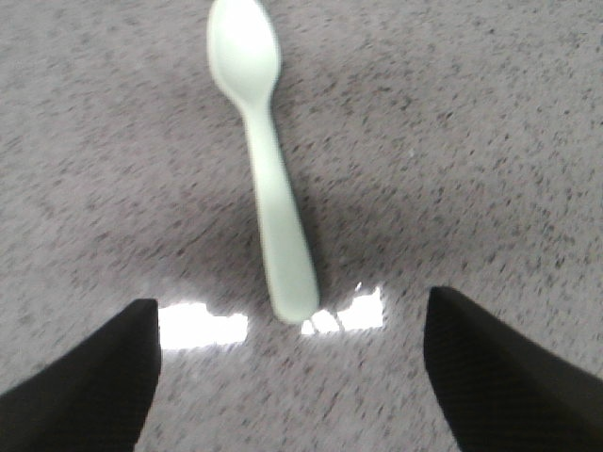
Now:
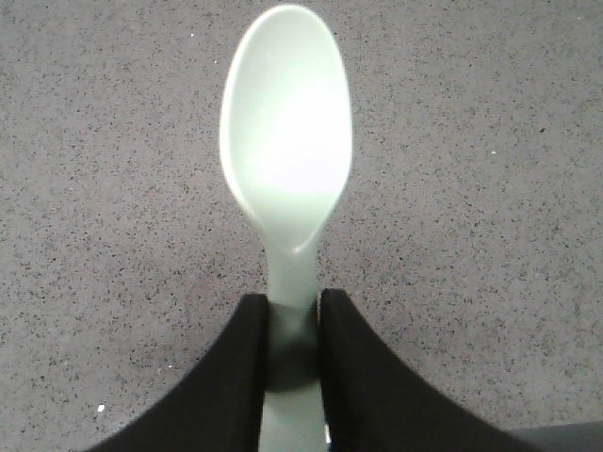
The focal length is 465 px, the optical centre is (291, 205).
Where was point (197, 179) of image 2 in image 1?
[69, 190]
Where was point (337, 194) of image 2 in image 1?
moved
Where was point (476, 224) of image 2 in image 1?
[557, 263]
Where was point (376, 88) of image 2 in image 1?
out of view
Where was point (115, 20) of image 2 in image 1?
out of view
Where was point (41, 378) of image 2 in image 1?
out of view
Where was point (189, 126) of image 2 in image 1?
[49, 86]
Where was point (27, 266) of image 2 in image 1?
out of view
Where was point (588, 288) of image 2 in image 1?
out of view
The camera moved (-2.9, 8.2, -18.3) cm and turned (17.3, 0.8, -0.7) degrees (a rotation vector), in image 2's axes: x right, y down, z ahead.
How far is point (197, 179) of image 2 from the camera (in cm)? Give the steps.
In image 1: (69, 190)
Lens distortion: small
With the camera's turn undone = (69, 190) rotated by (-17.3, -0.8, 0.7) degrees = (52, 331)
Shift in y = 331 - 179 = 152 px
Pixels from centre = 331 - 205 = 126 px
Depth = (focal length · move down - pixels from centre · move ahead) / shift = (465 · 8.2 - 126 · (-18.3)) / 152 = (3813 - (-2305.8)) / 152 = 6118.8 / 152 = 40.3 cm
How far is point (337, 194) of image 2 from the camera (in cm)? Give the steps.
In image 1: it moved, so can't triangulate
Depth ≈ 12.0 cm
